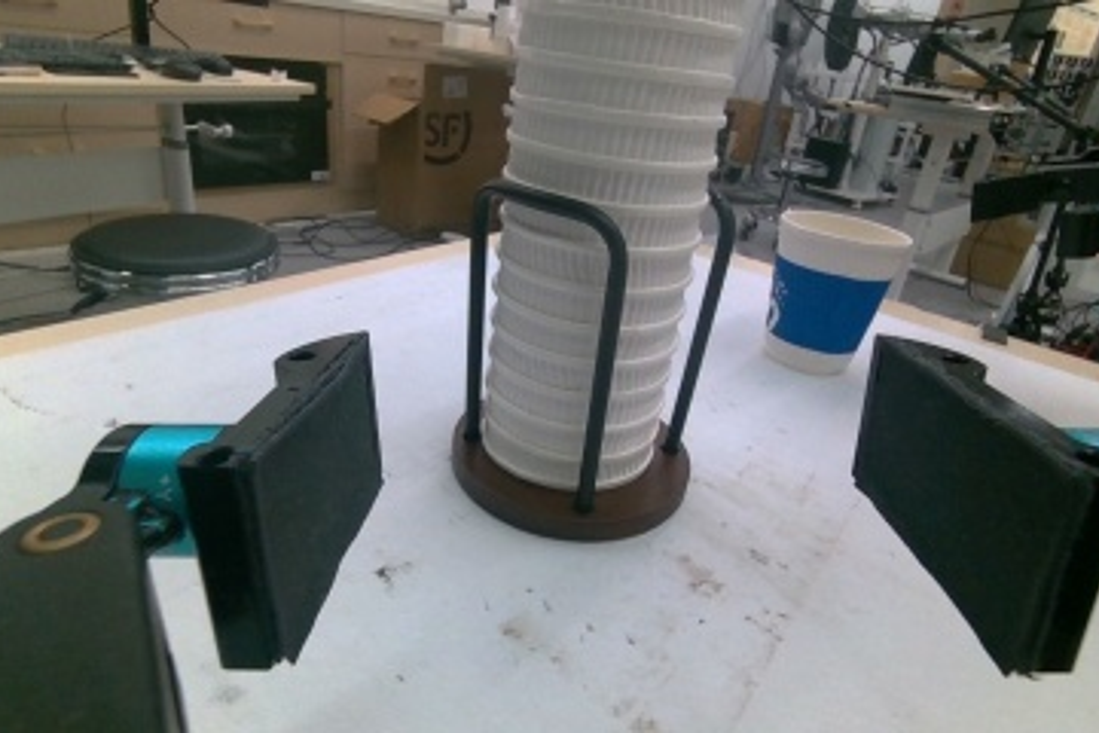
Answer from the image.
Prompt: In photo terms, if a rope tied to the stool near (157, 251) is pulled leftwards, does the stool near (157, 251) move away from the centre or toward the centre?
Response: Away from the centre.

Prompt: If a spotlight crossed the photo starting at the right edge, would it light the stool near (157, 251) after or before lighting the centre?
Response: After.

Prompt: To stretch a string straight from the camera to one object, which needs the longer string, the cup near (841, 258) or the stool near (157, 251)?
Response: The stool.

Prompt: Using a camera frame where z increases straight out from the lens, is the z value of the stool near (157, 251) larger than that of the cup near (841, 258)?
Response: Yes.

